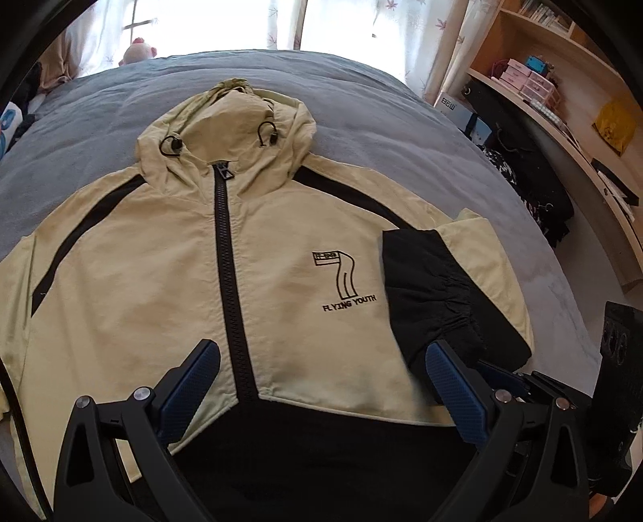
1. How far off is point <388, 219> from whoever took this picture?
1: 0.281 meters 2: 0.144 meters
1
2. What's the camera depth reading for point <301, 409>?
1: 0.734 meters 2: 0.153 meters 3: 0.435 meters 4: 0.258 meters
2
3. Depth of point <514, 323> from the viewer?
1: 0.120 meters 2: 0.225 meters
2
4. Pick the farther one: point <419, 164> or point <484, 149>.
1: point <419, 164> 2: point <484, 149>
2
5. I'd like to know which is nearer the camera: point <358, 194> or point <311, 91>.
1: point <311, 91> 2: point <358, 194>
2
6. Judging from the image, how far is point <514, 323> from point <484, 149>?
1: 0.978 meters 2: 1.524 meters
1
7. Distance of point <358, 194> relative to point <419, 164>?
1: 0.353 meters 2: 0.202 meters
2
